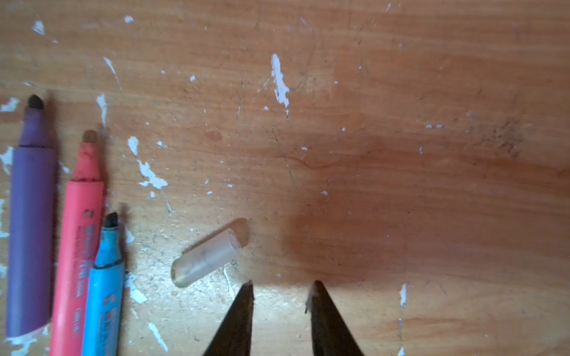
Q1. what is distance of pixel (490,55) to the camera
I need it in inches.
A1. 4.9 in

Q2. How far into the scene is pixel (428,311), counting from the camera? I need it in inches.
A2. 5.2 in

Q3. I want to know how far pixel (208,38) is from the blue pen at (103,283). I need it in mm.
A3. 137 mm

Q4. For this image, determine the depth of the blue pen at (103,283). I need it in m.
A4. 0.112 m

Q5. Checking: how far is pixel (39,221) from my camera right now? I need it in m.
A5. 0.113 m

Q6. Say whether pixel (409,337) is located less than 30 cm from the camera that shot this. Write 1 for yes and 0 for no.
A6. 1

